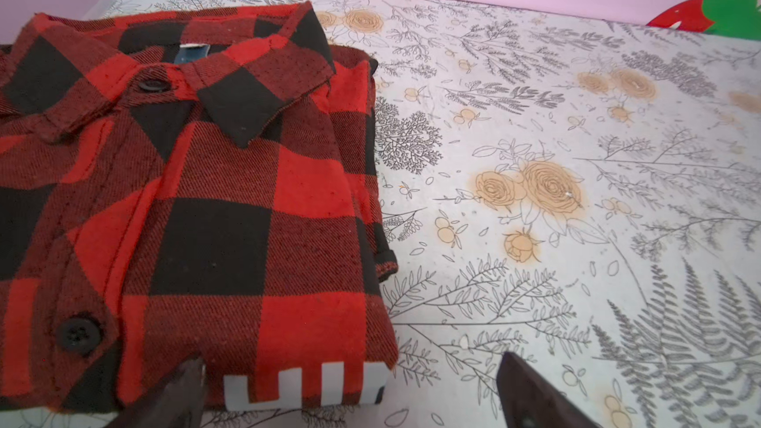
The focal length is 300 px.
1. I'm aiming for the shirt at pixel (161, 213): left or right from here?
left
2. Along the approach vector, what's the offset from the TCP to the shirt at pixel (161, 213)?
I'd say 1.7 in.
